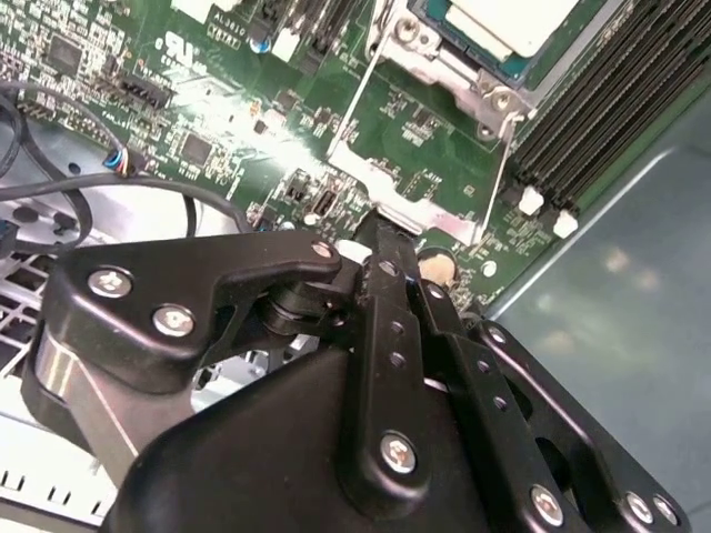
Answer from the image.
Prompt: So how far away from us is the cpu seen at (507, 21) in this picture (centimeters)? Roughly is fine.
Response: 15 centimeters.

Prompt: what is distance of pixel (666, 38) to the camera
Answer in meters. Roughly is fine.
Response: 0.16 meters.

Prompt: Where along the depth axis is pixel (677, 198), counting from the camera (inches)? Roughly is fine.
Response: 7 inches.

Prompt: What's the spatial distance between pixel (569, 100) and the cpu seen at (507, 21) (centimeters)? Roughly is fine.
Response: 4 centimeters.

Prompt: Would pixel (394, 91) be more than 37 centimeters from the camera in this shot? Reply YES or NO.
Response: NO.

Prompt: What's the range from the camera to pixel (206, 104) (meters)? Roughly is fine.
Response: 0.18 meters.

